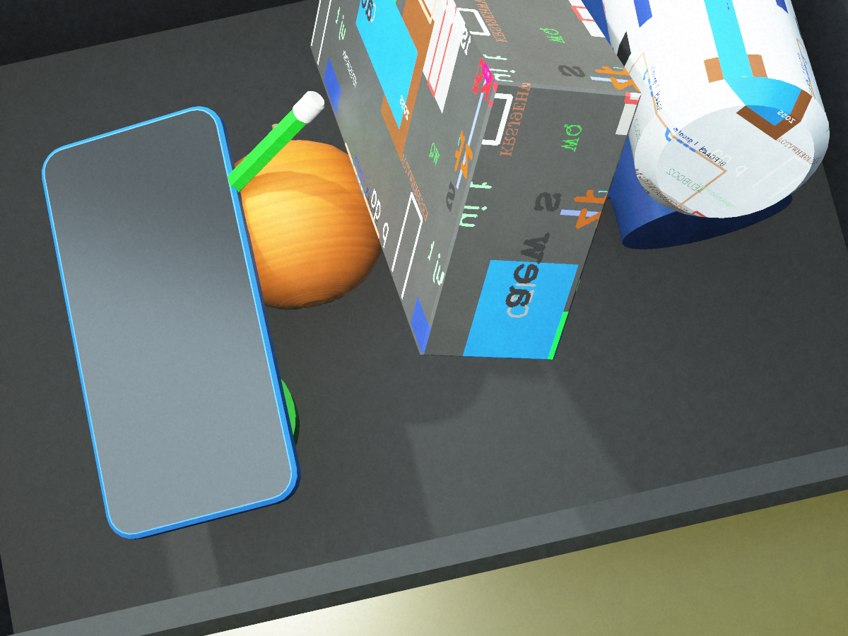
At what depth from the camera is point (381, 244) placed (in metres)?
0.524

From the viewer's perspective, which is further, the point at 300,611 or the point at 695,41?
the point at 300,611

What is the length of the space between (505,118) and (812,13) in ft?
0.867

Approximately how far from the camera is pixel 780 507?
662mm

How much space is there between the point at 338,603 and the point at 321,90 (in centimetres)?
21.4

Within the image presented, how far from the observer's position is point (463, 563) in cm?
54.7

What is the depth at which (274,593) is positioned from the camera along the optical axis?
53.8cm

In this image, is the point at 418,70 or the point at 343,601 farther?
the point at 343,601

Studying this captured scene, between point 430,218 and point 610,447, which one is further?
point 610,447

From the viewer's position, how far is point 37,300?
2.224 feet

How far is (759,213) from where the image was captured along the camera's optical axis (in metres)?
0.655

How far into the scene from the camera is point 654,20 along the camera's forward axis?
0.527m

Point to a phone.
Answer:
[169,326]

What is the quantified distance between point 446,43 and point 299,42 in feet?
0.784

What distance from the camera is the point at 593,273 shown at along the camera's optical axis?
67.8 cm

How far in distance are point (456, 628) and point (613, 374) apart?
0.391ft

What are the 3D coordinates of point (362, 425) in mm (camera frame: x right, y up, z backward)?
(-25, -43, -667)

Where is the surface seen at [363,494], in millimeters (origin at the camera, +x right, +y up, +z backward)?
(-24, -70, -661)
